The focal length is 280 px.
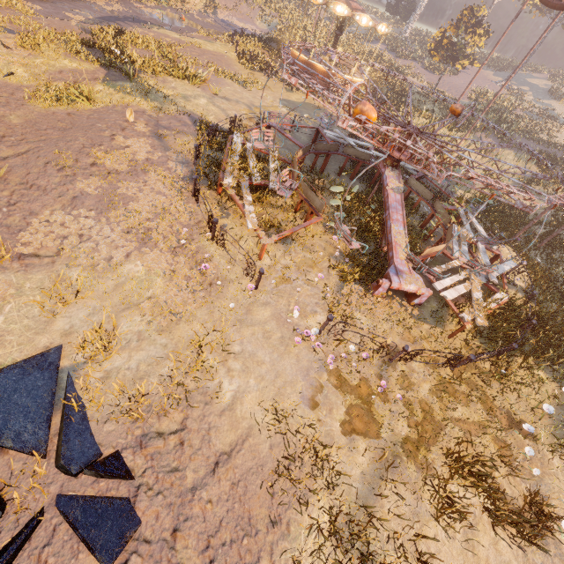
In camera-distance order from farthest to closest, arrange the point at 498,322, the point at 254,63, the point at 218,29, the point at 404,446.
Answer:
the point at 218,29 → the point at 254,63 → the point at 498,322 → the point at 404,446

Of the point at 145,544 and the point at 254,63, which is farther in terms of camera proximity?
the point at 254,63

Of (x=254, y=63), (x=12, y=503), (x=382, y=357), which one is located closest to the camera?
(x=12, y=503)

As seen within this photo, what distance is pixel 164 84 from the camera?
46.5 feet

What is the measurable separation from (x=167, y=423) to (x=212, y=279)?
3360 mm

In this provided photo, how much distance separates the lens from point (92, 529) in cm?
392

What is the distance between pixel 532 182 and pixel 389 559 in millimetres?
27694

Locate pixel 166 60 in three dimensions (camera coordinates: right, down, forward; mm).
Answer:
(-6206, -11869, 15102)

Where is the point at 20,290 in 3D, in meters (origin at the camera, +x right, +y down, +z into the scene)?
(-5.42, 0.17, 5.85)

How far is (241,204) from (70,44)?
12985 millimetres

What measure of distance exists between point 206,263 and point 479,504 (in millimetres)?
7786

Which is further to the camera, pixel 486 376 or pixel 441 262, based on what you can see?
pixel 441 262

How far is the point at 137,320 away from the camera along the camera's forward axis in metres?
6.03

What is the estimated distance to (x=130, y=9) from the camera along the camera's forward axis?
75.5 ft

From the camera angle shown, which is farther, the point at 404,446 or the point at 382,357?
the point at 382,357

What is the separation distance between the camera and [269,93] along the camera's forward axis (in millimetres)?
18609

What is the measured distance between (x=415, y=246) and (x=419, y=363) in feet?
18.5

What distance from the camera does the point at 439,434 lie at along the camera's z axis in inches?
249

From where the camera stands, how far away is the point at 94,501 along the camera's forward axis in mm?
4129

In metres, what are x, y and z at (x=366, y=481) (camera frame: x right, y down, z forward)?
(1.58, 3.75, 5.29)

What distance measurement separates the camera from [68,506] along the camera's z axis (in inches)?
156

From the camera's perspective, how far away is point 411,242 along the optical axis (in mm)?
11531

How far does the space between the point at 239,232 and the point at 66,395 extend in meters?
5.64
